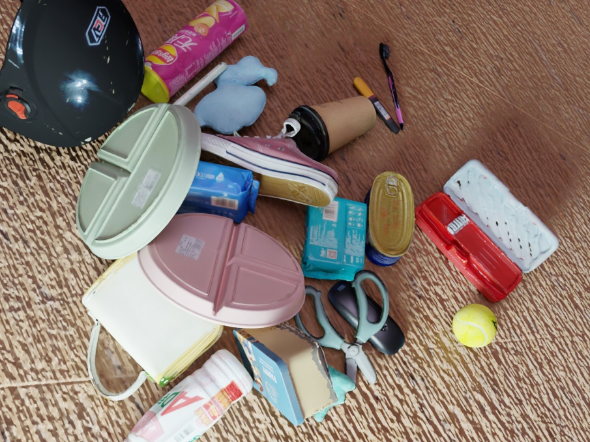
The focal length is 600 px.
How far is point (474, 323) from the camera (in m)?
0.86
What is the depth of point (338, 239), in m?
0.88
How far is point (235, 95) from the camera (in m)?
0.94
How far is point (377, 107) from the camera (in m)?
1.04
